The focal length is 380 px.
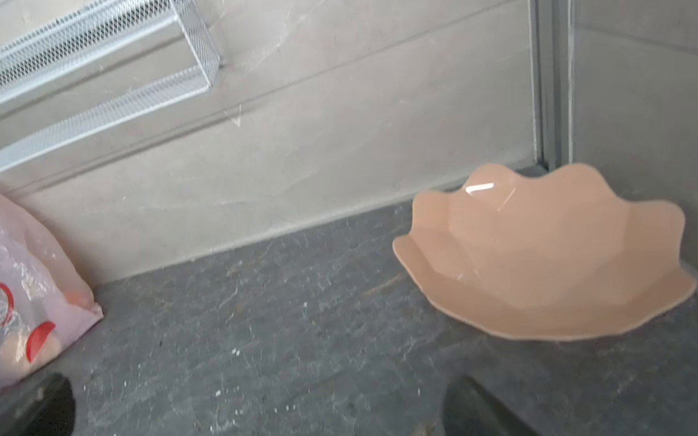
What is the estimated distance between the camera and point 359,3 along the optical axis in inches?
20.41

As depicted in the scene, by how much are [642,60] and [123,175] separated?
717 millimetres

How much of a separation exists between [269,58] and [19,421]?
0.54 metres

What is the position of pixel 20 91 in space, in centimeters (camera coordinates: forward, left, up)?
(38.9, 41.5, 14.8)

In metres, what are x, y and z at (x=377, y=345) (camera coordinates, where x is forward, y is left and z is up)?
(0.469, -0.026, -0.135)

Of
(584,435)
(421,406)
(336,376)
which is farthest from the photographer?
(336,376)

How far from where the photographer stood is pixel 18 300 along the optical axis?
1.684ft

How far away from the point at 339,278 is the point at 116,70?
447 mm

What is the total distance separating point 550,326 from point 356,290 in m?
0.21

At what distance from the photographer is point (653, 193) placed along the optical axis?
0.54 metres

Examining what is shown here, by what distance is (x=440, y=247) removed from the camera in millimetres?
524

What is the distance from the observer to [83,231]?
0.65 m

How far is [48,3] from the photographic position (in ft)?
1.42

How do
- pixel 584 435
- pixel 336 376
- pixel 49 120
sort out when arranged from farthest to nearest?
pixel 49 120 > pixel 336 376 > pixel 584 435

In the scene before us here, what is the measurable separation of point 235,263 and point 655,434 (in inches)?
19.81

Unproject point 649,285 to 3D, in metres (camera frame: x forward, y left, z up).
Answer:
(0.416, -0.256, -0.051)

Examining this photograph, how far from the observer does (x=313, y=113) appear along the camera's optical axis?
1.946 feet

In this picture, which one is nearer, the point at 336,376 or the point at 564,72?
the point at 336,376

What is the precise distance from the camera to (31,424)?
0.07 m

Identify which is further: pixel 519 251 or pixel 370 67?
pixel 370 67

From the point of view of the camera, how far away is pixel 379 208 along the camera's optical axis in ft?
2.17

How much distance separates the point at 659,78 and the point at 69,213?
86.1 centimetres
